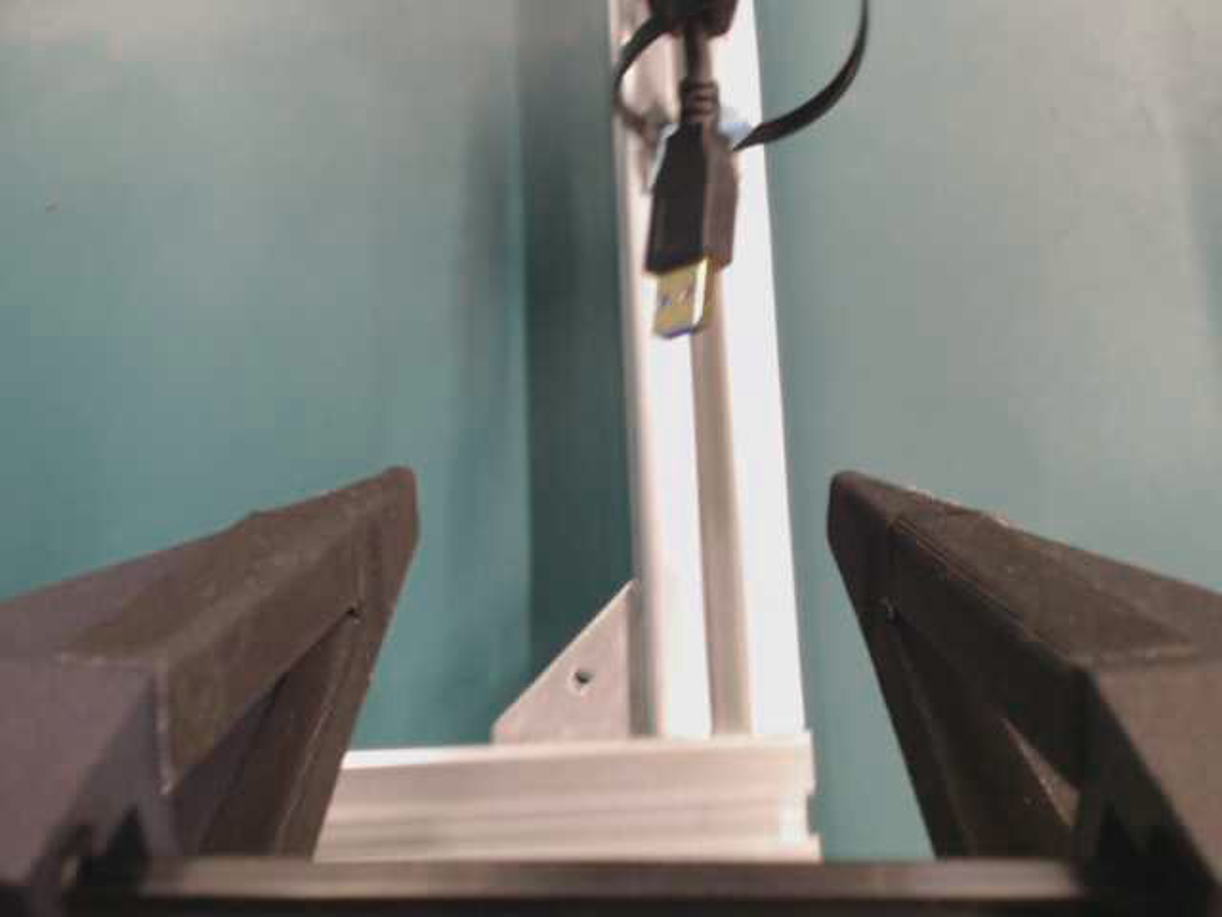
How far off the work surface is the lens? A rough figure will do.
The camera is at 10 in.
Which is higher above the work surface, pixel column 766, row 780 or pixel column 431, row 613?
It's pixel column 766, row 780.
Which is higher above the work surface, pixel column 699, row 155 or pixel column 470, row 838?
Pixel column 699, row 155 is higher.
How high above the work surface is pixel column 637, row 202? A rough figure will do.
Its height is 1 in.
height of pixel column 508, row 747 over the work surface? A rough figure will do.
It's 1 in up.
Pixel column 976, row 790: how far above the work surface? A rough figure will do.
Its height is 6 in.
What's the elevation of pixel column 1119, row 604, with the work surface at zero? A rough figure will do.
It's 7 in up.
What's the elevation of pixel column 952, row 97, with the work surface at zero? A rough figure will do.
It's 0 in up.
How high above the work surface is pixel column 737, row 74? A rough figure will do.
Its height is 1 in.
